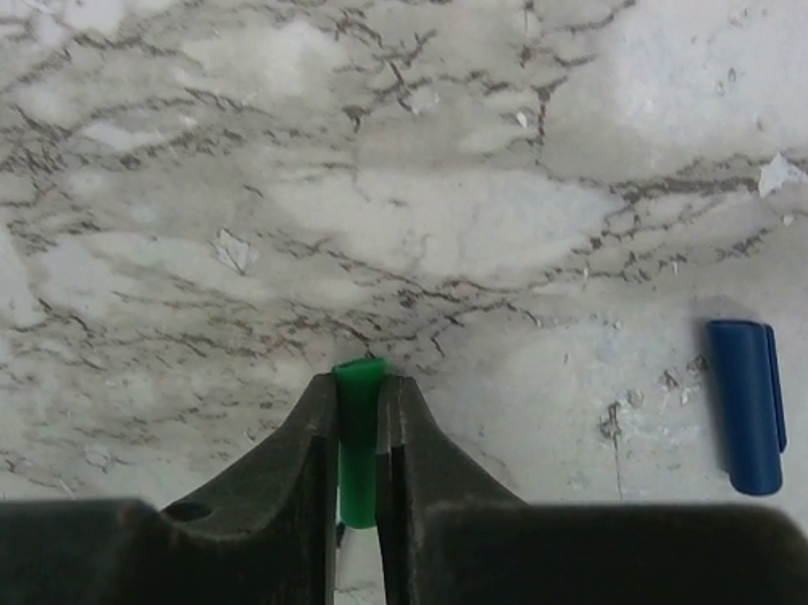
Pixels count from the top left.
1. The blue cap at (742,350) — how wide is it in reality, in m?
0.014 metres.
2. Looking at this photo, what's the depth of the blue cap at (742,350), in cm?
13.6 centimetres.
